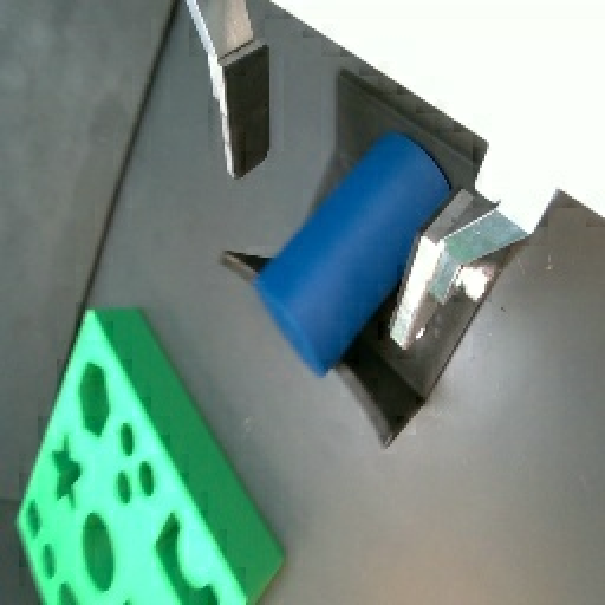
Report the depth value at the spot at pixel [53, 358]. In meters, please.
It's 0.427 meters away.
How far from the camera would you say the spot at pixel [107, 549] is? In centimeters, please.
Depth: 35.4 centimeters.
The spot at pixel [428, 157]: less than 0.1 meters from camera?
No.
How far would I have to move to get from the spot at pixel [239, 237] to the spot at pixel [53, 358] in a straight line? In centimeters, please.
Around 28.1 centimeters, point to point.
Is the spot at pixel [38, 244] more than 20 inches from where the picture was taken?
No.
